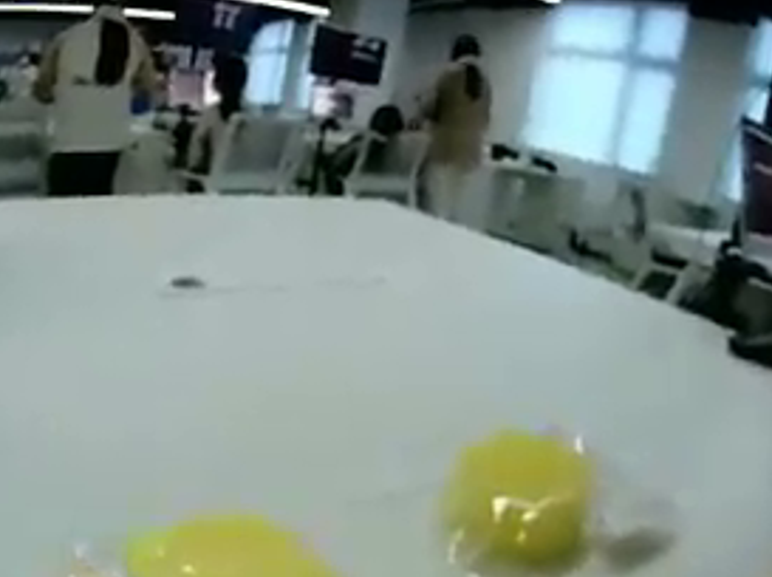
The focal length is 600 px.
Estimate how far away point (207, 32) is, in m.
2.814
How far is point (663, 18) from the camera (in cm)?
459.2
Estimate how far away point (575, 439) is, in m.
0.439
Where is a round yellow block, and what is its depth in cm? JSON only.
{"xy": [516, 504], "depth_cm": 27.9}
